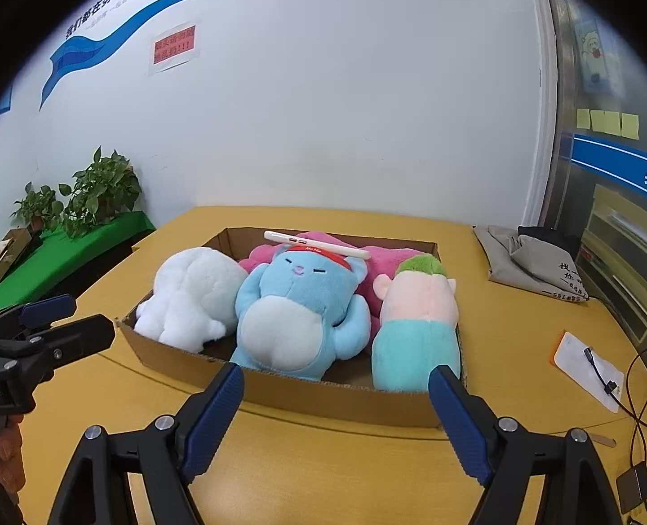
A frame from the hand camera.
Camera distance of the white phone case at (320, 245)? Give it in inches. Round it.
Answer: The white phone case at (320, 245) sits about 14in away.
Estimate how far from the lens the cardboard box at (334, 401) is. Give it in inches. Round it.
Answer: Depth: 10in.
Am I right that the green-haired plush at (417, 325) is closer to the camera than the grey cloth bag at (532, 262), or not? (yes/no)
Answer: Yes.
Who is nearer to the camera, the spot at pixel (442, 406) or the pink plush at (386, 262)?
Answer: That's the spot at pixel (442, 406).
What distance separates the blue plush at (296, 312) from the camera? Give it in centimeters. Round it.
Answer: Estimated at 30cm.
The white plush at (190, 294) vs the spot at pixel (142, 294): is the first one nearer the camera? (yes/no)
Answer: Yes.
